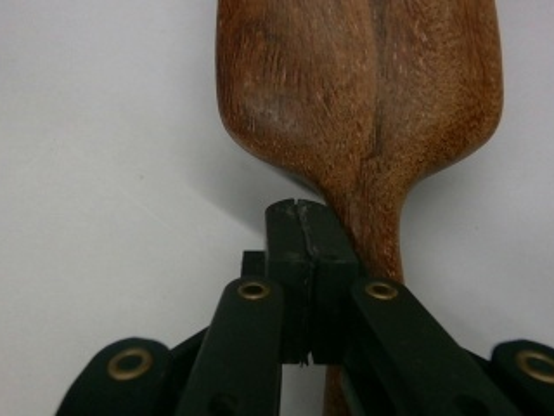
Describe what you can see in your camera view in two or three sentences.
A brown wooden utensil with a broad, flat head and a narrow handle, like a spatula or spoon, lies against a plain pale background. My dark gripper reaches in from the bottom of the view, with brass-coloured rings at its joints and its jaws closed together. The gripper hides part of the utensil's handle.

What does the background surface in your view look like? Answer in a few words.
A plain, pale grey-white surface.

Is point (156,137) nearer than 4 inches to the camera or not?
no

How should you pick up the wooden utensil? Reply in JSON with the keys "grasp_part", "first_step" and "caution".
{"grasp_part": "the narrow handle", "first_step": "open the jaws and line them up on either side of the handle", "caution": "grip firmly enough that the broad head does not make it tilt or twist"}

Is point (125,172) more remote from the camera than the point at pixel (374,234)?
yes

